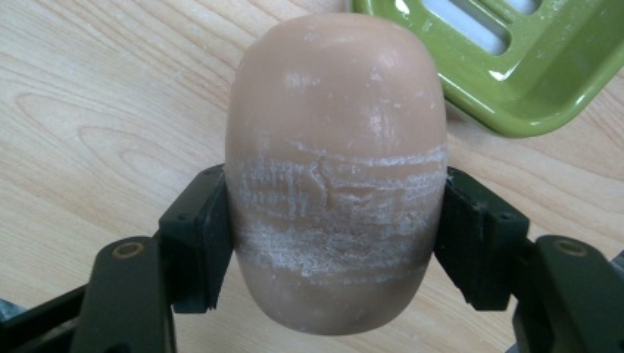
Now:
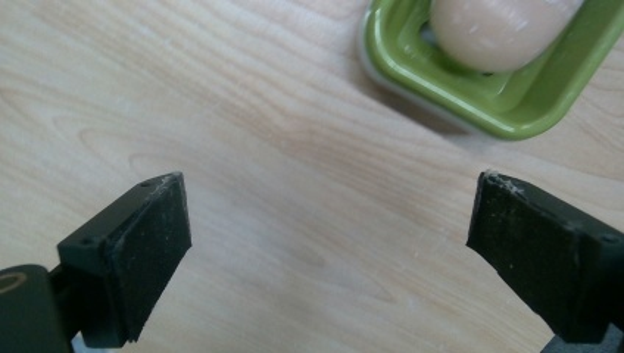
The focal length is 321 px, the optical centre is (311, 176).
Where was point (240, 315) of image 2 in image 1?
hidden
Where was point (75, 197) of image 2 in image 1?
[19, 171]
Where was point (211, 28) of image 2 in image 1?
out of view
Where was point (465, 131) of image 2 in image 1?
[463, 120]
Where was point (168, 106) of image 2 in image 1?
[120, 72]
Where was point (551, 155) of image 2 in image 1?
[555, 150]
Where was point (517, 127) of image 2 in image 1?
[520, 123]
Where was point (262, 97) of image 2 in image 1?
[232, 67]
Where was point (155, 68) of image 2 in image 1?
[102, 23]
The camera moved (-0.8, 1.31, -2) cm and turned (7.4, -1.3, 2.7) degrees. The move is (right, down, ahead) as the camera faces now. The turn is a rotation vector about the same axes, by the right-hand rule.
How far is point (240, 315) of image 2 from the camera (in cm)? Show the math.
In image 1: hidden, so can't triangulate
Estimated depth ≈ 20.0 cm
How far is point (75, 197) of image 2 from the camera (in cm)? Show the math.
In image 1: (19, 171)
Lens distortion: small
Without the rotation = (19, 171) rotated by (-7.4, 1.3, -2.7) degrees = (31, 226)
Shift in x = 31 - 75 = -44 px
Pixels from centre = 31 - 311 = -280 px
Depth = (focal length * move right - pixels from centre * move ahead) / shift = (321 * (-0.8) - (-280) * (-2)) / (-44) = (-256.8 - 560) / (-44) = -816.8 / (-44) = 18.6 cm
